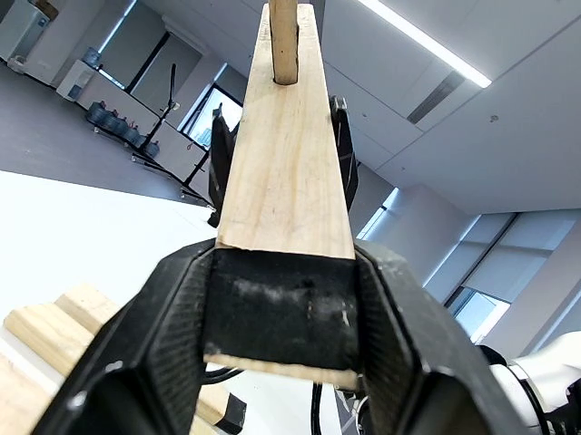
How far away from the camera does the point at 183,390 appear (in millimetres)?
62

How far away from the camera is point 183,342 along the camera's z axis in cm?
6.2

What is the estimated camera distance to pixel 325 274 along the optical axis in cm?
7.6

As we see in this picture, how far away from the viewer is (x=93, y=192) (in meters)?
0.628

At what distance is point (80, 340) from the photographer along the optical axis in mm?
254

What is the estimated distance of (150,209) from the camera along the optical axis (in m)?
0.783

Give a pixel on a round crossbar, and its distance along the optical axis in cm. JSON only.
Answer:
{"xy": [283, 41], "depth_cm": 13.2}

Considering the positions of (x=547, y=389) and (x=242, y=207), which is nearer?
(x=242, y=207)

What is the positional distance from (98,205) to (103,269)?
0.807 feet

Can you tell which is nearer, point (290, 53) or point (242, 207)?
point (242, 207)

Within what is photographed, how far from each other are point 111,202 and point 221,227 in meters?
0.689

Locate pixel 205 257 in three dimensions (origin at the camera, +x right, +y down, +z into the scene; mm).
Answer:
(-24, 7, 77)

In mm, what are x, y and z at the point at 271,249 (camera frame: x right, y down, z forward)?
(-5, 5, 81)

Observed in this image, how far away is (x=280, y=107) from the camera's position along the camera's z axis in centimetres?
12.5

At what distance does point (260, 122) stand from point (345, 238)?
68 millimetres

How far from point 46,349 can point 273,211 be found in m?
0.273

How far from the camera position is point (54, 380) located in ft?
0.756

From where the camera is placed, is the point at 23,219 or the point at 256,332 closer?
the point at 256,332
